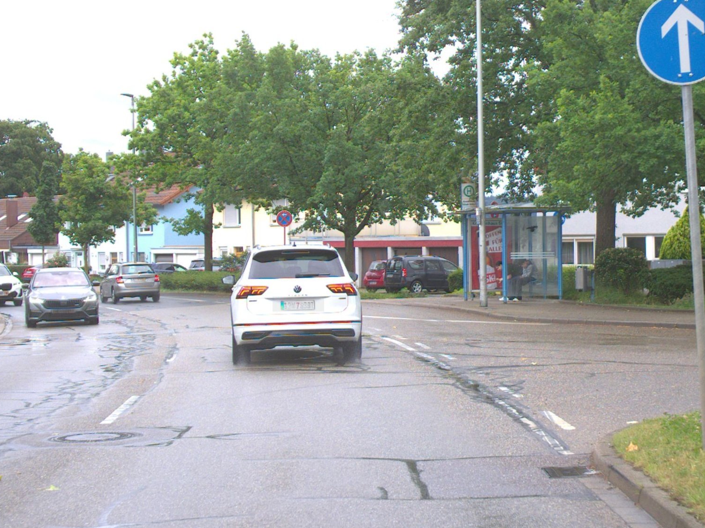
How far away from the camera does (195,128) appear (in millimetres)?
64235

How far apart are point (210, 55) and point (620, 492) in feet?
202

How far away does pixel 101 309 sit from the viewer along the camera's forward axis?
40368 mm

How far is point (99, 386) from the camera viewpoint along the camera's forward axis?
1936 cm

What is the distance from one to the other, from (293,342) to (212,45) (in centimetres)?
4959

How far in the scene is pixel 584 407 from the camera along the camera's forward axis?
49.5 ft

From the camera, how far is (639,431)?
12118 millimetres

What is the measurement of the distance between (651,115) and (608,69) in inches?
67.8

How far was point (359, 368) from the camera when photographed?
20844 millimetres

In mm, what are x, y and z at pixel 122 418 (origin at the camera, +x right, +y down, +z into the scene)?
(-2190, 1459, 15293)

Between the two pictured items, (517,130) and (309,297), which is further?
(517,130)

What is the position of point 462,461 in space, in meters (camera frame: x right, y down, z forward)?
(0.79, 1.41, 11.53)

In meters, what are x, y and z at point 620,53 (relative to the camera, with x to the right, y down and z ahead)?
(5.40, -4.22, 32.37)

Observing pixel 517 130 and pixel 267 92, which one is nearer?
pixel 517 130

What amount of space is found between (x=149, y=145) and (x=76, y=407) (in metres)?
54.6

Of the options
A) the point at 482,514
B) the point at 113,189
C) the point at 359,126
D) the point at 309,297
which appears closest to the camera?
the point at 482,514

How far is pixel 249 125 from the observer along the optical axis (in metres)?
61.3

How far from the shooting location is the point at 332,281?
21.3 meters

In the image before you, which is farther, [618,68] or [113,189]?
[113,189]

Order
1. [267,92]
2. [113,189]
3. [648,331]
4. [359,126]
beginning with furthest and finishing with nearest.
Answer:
[113,189]
[267,92]
[359,126]
[648,331]

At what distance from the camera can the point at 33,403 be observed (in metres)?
17.2

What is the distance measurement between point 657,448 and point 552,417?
11.6ft

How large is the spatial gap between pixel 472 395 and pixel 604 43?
16871 mm
